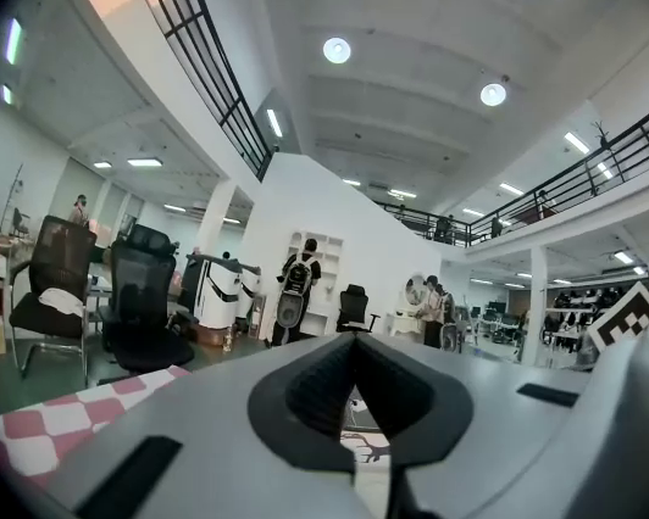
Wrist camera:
### What is the true 3D distance from point (266, 212) to point (205, 246), in feet? Format: JSON
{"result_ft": 4.5}

### Tell me if point (353, 121) is farther away than point (356, 249). Format: JSON
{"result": true}

### Point (427, 87) — depth, in feet? Format: JSON
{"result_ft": 9.8}

### distance point (427, 87) and point (399, 249)
Give it in feet. Format: JSON
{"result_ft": 13.9}

### In this picture, how far from the camera is point (365, 223), in feet? Format: JSON
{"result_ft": 11.3}

### Of point (205, 246) and point (266, 212), which has the smaller depth? Format: JSON
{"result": "point (205, 246)"}

### I'd like to know the distance between point (356, 249) and point (365, 223). Give it in feet. Format: JSON
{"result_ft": 1.8}

### Give me the range from the camera to point (399, 249). Give it in feet. Format: JSON
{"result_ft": 11.1}

